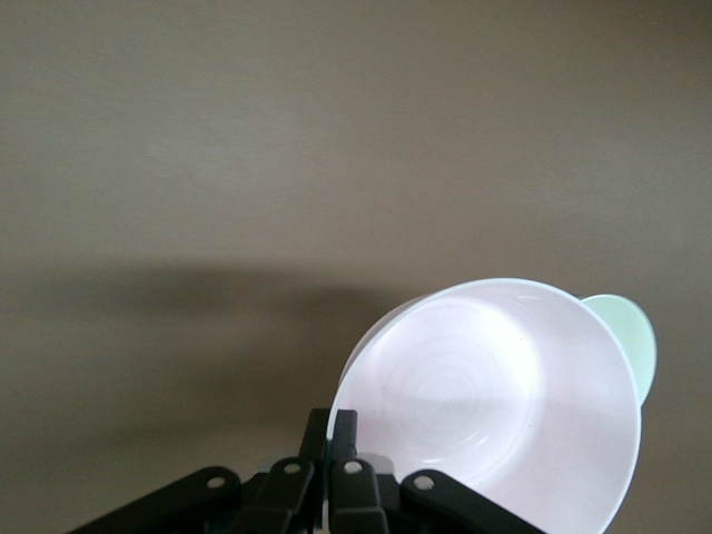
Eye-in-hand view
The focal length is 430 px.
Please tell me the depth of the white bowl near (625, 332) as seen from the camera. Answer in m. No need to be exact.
0.37
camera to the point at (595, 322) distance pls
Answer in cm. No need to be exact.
16
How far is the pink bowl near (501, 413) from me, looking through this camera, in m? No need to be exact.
0.20
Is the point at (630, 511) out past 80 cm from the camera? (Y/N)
N
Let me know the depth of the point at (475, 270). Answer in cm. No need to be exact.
33
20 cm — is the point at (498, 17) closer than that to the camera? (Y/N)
N
